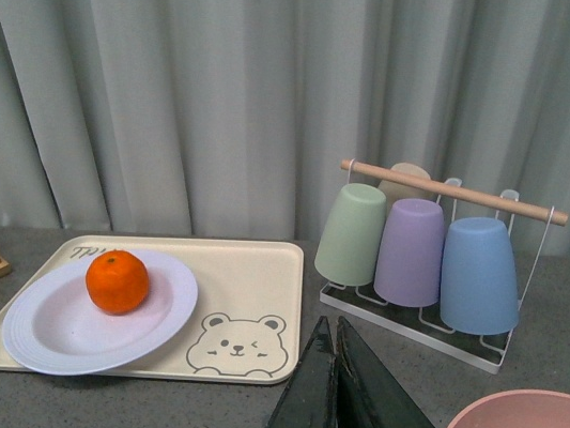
I'd like the distance from the camera to the orange seen at (118, 280). Approximately 0.503 meters.
For this image, determine the depth of the spot at (440, 399). Approximately 0.431 meters.
depth of the spot at (54, 230) Approximately 0.727 meters.
camera to the spot at (299, 178) longer than camera to the spot at (419, 373)? Yes.
Please report the distance between the lens and the spot at (168, 242). Approximately 0.691 meters.
How far from the spot at (299, 178) is the orange seen at (118, 280)? Approximately 0.327 meters.
Distance of the spot at (444, 120) from the lens? Approximately 0.631 meters.
Depth to the spot at (93, 94), please. Approximately 0.634 meters.
